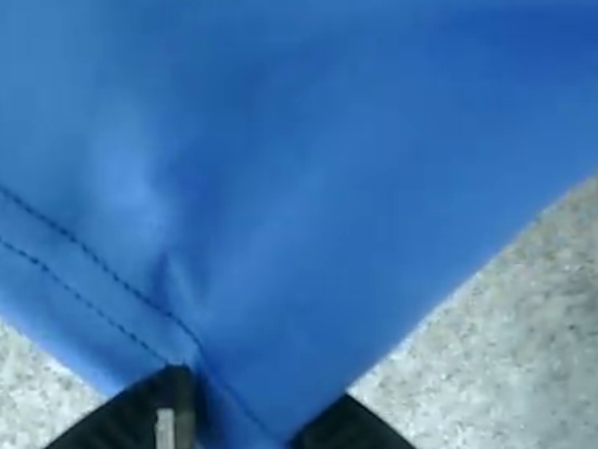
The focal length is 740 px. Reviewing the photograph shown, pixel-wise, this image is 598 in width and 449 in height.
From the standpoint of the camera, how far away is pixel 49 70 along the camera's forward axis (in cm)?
11.4

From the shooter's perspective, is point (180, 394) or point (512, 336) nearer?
point (180, 394)

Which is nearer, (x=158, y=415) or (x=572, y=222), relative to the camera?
(x=158, y=415)

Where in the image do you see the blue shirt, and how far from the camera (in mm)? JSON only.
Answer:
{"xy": [243, 89], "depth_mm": 124}

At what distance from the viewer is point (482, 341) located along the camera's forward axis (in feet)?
0.61

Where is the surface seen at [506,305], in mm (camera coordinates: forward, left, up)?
(181, -49, -19)

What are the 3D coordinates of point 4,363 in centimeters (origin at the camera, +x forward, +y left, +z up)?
(14.6, 6.0, -2.8)

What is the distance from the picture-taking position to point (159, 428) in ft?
0.37

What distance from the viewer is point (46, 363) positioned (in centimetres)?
14.9

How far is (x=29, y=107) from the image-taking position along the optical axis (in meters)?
0.12

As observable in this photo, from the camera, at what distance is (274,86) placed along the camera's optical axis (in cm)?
12.5

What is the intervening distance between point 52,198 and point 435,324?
96 millimetres

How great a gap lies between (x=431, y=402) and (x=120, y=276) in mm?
97

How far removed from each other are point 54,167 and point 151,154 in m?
0.02

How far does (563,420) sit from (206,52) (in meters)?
0.15

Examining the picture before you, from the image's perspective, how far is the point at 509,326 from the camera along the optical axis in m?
0.18

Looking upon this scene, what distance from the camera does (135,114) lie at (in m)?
0.12
